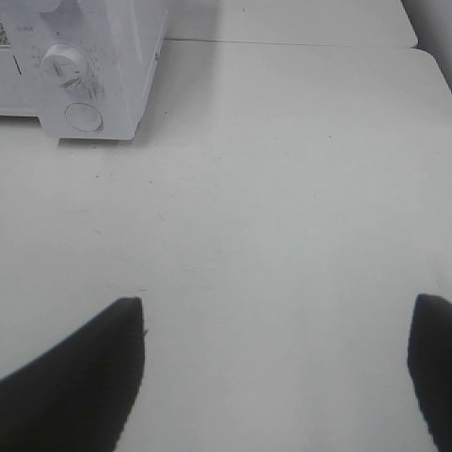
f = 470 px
Lateral shift needed to align the end effector with the round white knob at 65,65?
=> The lateral shift required before the jaws line up with the round white knob at 65,65 is 18.4 cm to the left.
In the wrist image, what vertical offset does the round white knob at 65,65 have from the end effector's pointing axis?
=> The up/down offset of the round white knob at 65,65 from the tool axis, in the tool frame, is 4.0 cm up.
How far should you strafe to line up with the round button at 82,117?
=> The left/right displacement of the round button at 82,117 relative to the tool tip is 19.4 cm to the left.
Compute the distance along the gripper's forward axis from the finger tips to the round button at 82,117.
=> The remaining forward travel before the fingers are even with the round button at 82,117 is 39.5 cm.
How far ahead of the fingertips, in the direction they point, is the round white knob at 65,65?
=> Looking down the gripper's axis, the fingertips are behind the round white knob at 65,65 by 34.8 cm.
